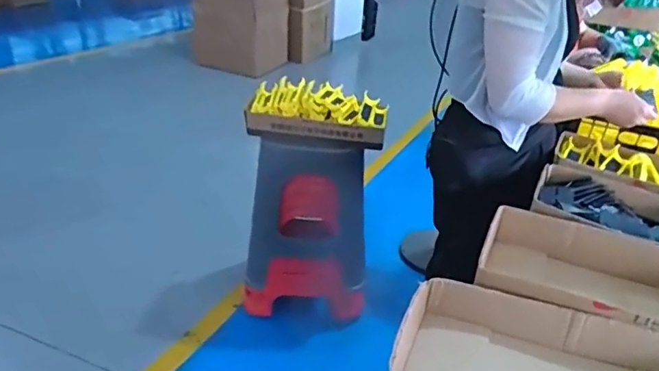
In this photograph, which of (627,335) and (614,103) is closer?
(627,335)

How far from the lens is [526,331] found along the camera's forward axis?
0.703 m

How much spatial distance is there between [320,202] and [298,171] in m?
0.142

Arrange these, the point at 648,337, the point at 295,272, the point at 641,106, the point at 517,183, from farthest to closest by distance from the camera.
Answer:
1. the point at 295,272
2. the point at 517,183
3. the point at 641,106
4. the point at 648,337

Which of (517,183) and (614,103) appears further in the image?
(517,183)

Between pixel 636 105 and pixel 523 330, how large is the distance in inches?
23.26

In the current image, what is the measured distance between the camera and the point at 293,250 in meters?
1.881

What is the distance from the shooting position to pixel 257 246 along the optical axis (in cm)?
190.3

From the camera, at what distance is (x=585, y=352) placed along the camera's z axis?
0.673 m

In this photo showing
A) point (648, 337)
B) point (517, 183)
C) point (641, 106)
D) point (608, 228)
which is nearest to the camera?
point (648, 337)

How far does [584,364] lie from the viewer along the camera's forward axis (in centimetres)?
65.9

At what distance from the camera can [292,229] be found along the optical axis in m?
1.835

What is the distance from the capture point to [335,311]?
181.0 centimetres

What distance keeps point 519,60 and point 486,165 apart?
223mm

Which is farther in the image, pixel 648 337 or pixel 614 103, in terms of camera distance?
pixel 614 103

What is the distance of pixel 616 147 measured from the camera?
4.082ft

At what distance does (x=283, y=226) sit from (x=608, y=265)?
45.90 inches

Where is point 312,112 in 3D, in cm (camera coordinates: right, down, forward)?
(-4.6, -21.8, 164.3)

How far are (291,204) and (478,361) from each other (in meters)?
1.162

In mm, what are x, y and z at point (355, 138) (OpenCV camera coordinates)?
(83, -139, 1610)

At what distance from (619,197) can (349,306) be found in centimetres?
101.1

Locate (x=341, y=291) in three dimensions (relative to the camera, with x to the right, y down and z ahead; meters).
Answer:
(0.045, 0.368, 1.810)

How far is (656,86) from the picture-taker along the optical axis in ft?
3.923
